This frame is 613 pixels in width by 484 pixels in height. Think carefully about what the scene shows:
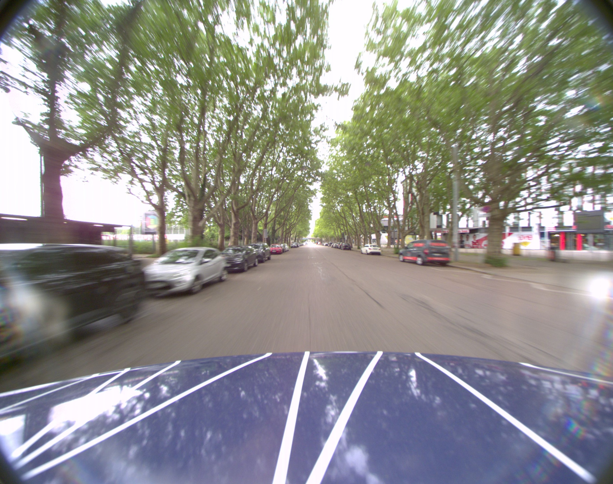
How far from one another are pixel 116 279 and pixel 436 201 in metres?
48.3

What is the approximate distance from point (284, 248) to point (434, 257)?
78.5 ft

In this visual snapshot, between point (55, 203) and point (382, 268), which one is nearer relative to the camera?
point (55, 203)

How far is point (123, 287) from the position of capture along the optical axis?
168 inches

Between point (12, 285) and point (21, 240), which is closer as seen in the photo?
point (12, 285)

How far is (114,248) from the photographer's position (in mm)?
23210

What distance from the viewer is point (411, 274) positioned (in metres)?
10.8

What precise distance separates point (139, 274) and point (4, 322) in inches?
90.6

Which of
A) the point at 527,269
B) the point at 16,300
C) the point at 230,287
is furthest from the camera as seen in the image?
the point at 527,269

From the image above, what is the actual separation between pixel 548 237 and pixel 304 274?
50523 mm

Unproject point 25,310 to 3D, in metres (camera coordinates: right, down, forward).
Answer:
(-3.63, 0.85, 2.77)

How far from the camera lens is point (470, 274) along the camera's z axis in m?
11.3

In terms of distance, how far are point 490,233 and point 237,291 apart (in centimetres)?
1476

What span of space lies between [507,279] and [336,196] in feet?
119

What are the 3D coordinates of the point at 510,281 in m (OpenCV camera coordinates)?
(9.09, 1.67, 9.63)

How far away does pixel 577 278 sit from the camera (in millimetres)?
9786

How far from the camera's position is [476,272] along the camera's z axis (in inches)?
470

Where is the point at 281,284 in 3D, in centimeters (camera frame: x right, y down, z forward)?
(-107, 166, 886)

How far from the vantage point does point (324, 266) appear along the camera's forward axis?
14.3 metres

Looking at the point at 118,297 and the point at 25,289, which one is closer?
the point at 25,289

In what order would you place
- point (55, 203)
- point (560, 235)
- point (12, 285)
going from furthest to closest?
point (560, 235)
point (55, 203)
point (12, 285)

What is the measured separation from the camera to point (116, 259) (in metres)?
4.54

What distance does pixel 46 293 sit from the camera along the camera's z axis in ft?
9.92
